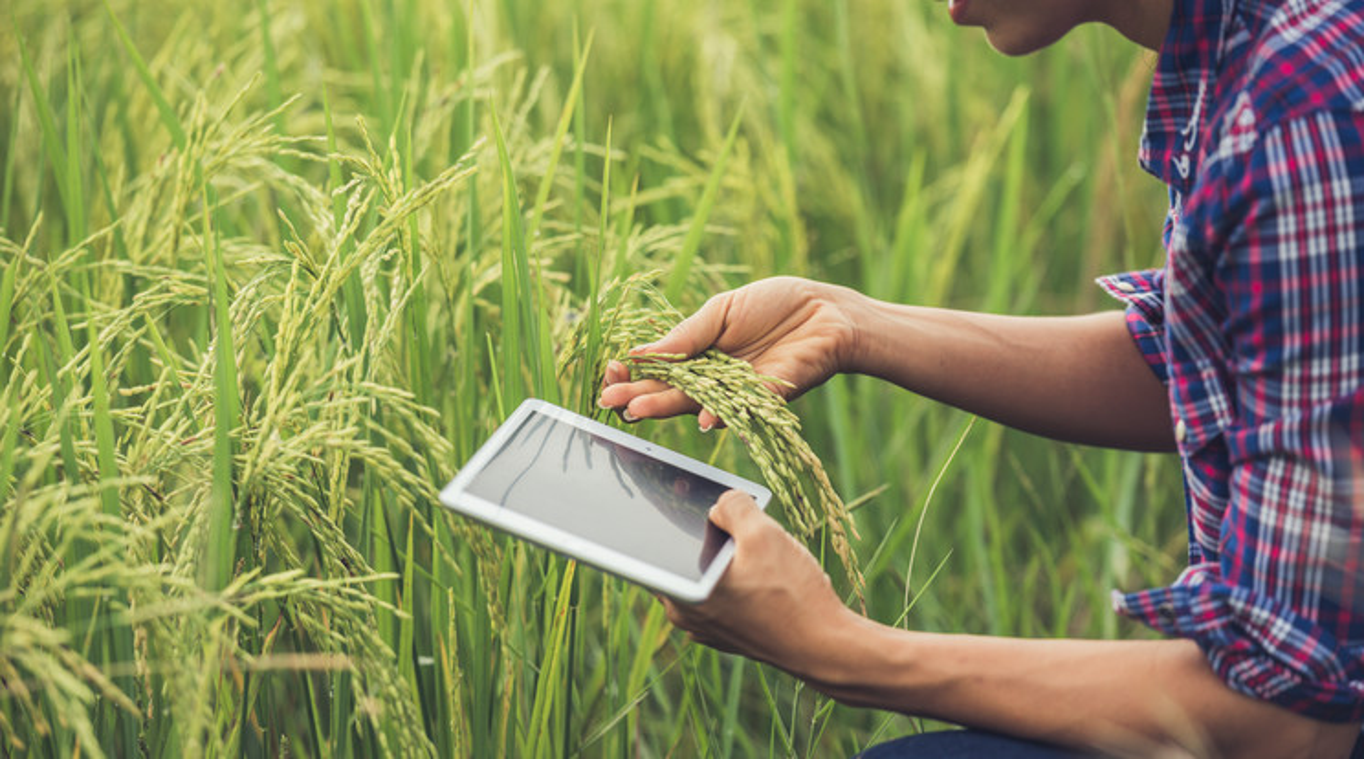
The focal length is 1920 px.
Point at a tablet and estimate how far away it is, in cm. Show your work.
Location: (602, 499)
Opposite edges: (470, 459), (730, 543)
Size in pixels = sqrt((730 - 470)^2 + (543 - 459)^2) = 273 px
Physical size: about 18.5 cm
Depth = focal length * physical size / size in pixels = 1920 * 18.5 / 273 = 130.1 cm
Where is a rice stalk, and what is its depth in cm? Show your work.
Location: (728, 404)
Opposite edges: (604, 290), (860, 572)
Size in pixels = sqrt((860 - 604)^2 + (572 - 290)^2) = 381 px
Physical size: about 26.4 cm
Depth = focal length * physical size / size in pixels = 1920 * 26.4 / 381 = 133.0 cm
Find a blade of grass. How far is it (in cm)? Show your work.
Location: (222, 415)
Opposite edges: (208, 187), (222, 587)
Size in pixels = sqrt((222 - 208)^2 + (587 - 187)^2) = 400 px
Physical size: about 25.5 cm
Depth = focal length * physical size / size in pixels = 1920 * 25.5 / 400 = 122.4 cm
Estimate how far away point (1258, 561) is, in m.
1.186
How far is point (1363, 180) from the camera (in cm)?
115.7
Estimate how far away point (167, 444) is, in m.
1.218
